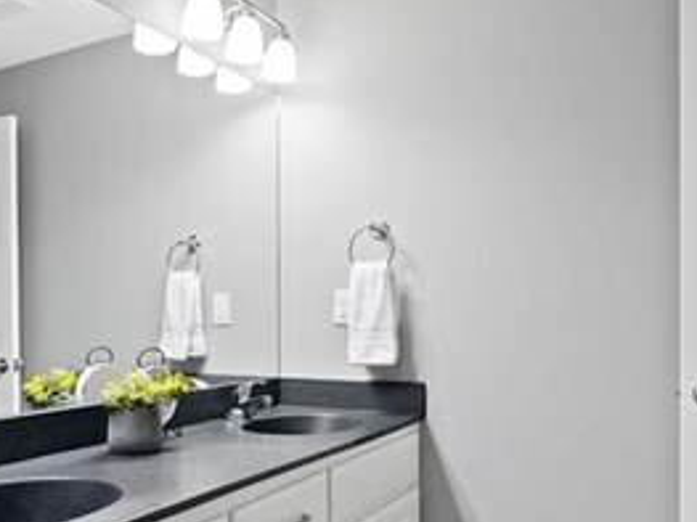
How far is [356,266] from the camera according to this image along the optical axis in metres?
2.35

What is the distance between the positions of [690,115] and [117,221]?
1.52 metres

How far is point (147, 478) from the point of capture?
54.4 inches

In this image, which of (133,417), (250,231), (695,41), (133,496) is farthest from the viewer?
(250,231)

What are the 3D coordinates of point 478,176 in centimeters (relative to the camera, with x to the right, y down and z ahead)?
(38, -25, 231)

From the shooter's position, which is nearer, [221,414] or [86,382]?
[86,382]

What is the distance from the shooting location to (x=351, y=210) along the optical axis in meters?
2.47

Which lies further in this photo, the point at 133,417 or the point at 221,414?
the point at 221,414

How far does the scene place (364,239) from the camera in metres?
2.45

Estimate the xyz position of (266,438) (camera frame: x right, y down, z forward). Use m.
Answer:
(-0.23, 0.48, 1.91)

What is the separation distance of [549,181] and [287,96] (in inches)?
37.1

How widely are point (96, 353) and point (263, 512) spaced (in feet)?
2.26

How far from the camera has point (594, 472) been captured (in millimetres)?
2145

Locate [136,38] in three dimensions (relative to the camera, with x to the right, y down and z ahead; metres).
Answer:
(-0.60, -0.61, 2.01)

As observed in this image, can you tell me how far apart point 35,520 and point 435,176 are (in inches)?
61.1

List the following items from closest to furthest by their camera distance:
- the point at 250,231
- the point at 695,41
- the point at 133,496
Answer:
the point at 133,496 < the point at 695,41 < the point at 250,231

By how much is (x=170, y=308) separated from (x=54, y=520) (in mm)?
892

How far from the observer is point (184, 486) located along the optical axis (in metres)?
1.31

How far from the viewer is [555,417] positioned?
2.19 m

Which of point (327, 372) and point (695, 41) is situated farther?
point (327, 372)

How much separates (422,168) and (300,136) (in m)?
0.46

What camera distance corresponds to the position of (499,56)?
2.32 m

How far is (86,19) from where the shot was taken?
72.0 inches
